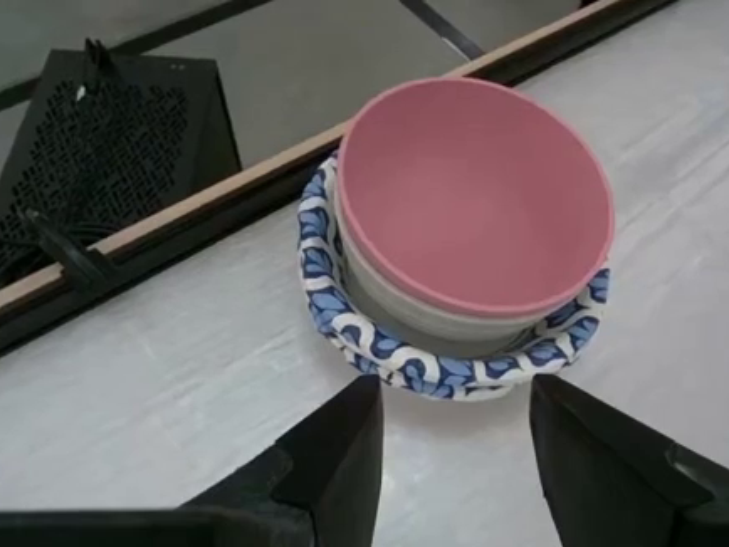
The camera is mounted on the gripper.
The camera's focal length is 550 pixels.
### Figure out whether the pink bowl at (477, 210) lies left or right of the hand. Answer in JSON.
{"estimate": "right"}

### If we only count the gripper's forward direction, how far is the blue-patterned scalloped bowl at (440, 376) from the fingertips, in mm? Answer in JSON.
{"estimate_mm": 150}

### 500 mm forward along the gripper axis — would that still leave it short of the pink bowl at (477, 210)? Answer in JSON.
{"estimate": false}

